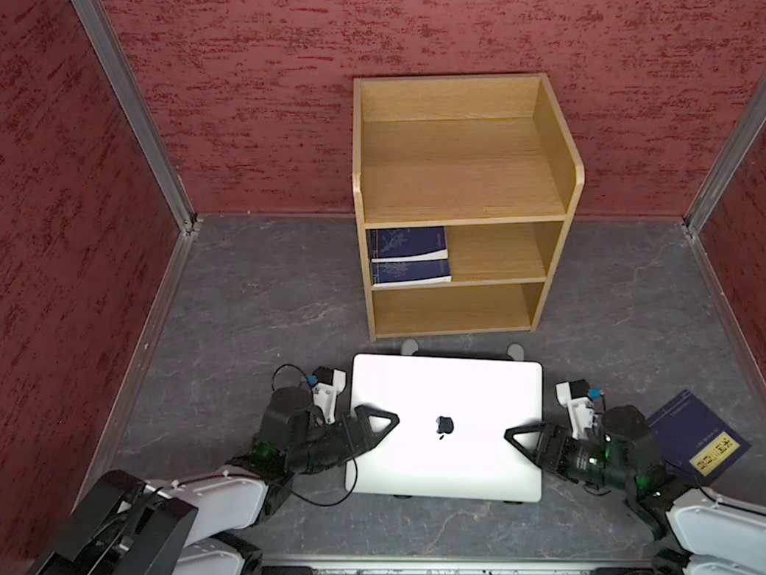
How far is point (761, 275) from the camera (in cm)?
104.4
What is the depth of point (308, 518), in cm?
82.6
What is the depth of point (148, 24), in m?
0.922
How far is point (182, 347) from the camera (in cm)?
102.5
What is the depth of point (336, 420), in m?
0.792
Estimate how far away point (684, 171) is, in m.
1.174
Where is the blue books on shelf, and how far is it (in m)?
(398, 258), 0.904 m
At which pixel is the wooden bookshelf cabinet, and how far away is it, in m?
(466, 185), 0.830 m
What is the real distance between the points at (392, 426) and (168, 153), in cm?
74.5
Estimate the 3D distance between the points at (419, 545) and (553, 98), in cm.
72.2
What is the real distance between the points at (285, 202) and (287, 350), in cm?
38.8
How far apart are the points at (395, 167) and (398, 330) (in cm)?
32.1
